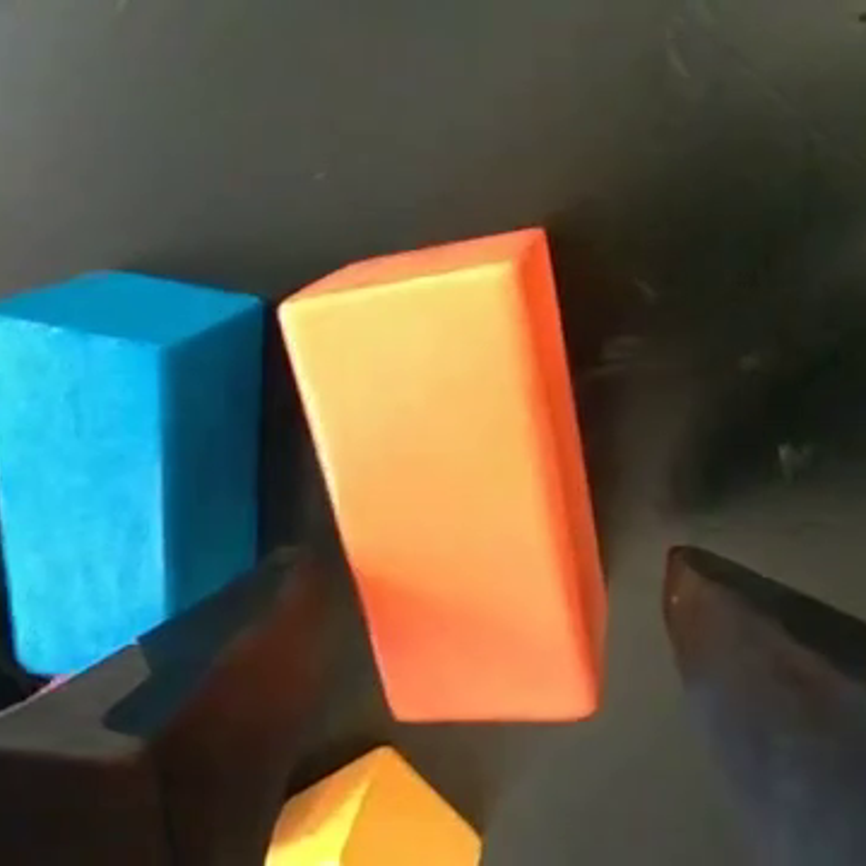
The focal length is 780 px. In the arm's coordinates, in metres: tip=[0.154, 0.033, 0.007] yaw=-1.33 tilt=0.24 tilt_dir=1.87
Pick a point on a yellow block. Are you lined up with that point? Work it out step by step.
Yellow block: at (366, 816)
Where the gripper would land: (495, 576)
Offset right in the image ≈ -0.021 m
Offset up in the image ≈ -0.052 m
Image right, in the arm's axes = (cos(yaw), sin(yaw)) = (cos(-1.33), sin(-1.33)) = (0.238, -0.971)
Image up, in the arm's axes = (-sin(yaw), cos(yaw)) = (0.971, 0.238)
Move = offset right * image right + offset up * image up = -0.021 * (0.238, -0.971) + (-0.052) * (0.971, 0.238) = (-0.055, 0.008) m
Target = tip + move = (0.154, 0.033) + (-0.055, 0.008) = (0.099, 0.041) m
Length of the move = sqrt((-0.055)^2 + 0.008^2) = 0.056 m
Lined up (within 0.02 m)? 0.056 >= 0.02, so no
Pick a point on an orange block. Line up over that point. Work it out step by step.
Orange block: at (453, 470)
Where the gripper would land: (495, 576)
Offset right in the image ≈ -0.003 m
Offset up in the image ≈ 0.023 m
Image right, in the arm's axes = (cos(yaw), sin(yaw)) = (cos(-1.33), sin(-1.33)) = (0.238, -0.971)
Image up, in the arm's axes = (-sin(yaw), cos(yaw)) = (0.971, 0.238)
Move = offset right * image right + offset up * image up = -0.003 * (0.238, -0.971) + 0.023 * (0.971, 0.238) = (0.022, 0.008) m
Target = tip + move = (0.154, 0.033) + (0.022, 0.008) = (0.176, 0.041) m
Length of the move = sqrt(0.022^2 + 0.008^2) = 0.023 m
Lined up already (within 0.02 m)? 0.023 >= 0.02, so no
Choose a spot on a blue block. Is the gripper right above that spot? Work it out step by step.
Blue block: at (116, 458)
Where the gripper would land: (495, 576)
Offset right in the image ≈ -0.047 m
Offset up in the image ≈ 0.020 m
Image right, in the arm's axes = (cos(yaw), sin(yaw)) = (cos(-1.33), sin(-1.33)) = (0.238, -0.971)
Image up, in the arm's axes = (-sin(yaw), cos(yaw)) = (0.971, 0.238)
Move = offset right * image right + offset up * image up = -0.047 * (0.238, -0.971) + 0.020 * (0.971, 0.238) = (0.008, 0.050) m
Target = tip + move = (0.154, 0.033) + (0.008, 0.050) = (0.162, 0.083) m
Length of the move = sqrt(0.008^2 + 0.050^2) = 0.051 m
Lined up (within 0.02 m)? 0.051 >= 0.02, so no
